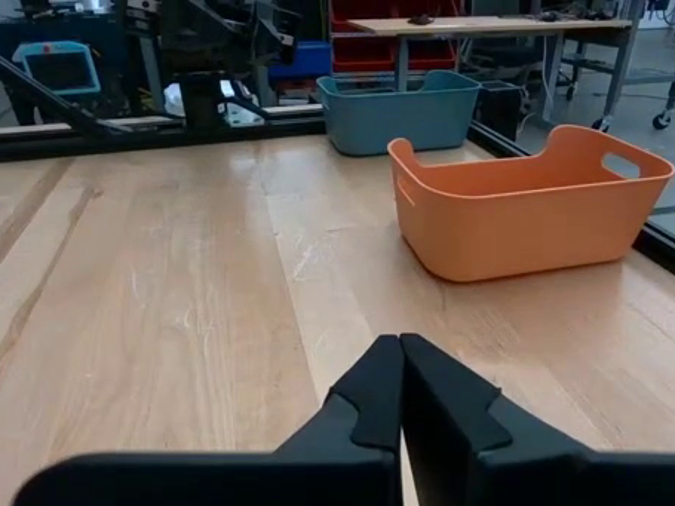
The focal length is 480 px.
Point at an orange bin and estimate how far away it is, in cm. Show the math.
Pixel: (503, 217)
Edges: (398, 212), (658, 193)
Size in pixels = sqrt((658 - 398)^2 + (212 - 193)^2) = 261 px
Physical size ≈ 19.5 cm
Distance from the camera = focal length * physical size / size in pixels = 480 * 19.5 / 261 = 35.9 cm
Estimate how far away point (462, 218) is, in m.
0.327
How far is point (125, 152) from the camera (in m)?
0.660
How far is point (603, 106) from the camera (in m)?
3.876
